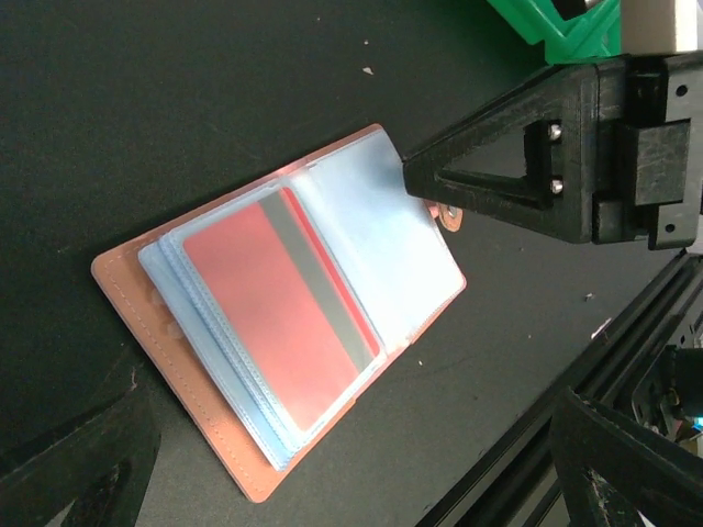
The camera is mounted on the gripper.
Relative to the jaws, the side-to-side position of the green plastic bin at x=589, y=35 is 0.176 m right.
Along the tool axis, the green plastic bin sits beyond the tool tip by 0.300 m.
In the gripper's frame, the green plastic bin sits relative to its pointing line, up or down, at 0.090 m up.
